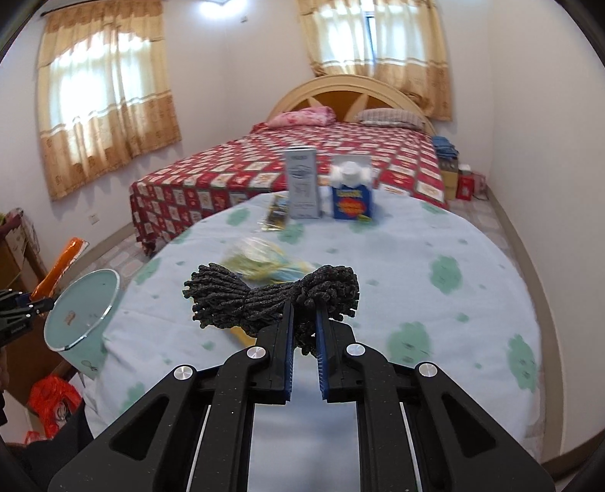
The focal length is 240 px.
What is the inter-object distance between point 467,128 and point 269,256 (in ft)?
8.225

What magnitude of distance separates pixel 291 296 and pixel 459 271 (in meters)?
0.256

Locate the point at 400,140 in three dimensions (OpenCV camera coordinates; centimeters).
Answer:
(56.2, -60.6, 118.2)

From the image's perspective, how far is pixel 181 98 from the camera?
203.8 centimetres

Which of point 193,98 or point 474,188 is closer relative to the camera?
point 474,188

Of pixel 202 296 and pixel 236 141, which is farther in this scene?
pixel 236 141

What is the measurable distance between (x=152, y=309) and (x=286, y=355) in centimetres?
27.1

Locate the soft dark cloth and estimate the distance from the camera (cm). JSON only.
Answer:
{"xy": [266, 299], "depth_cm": 13.1}

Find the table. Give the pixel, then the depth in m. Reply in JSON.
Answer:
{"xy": [419, 302], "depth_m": 0.237}

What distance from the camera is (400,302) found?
243 mm

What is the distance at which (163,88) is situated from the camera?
1.753 m

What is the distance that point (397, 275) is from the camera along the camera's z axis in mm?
280

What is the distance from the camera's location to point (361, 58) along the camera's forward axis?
183.9cm

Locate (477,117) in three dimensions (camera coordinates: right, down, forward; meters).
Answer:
(1.730, -1.266, 1.594)

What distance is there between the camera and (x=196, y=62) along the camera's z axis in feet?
6.532

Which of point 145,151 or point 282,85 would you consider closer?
point 145,151

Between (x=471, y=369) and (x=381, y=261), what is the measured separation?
18.6 cm

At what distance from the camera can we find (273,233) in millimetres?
398

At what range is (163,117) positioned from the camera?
1895 millimetres
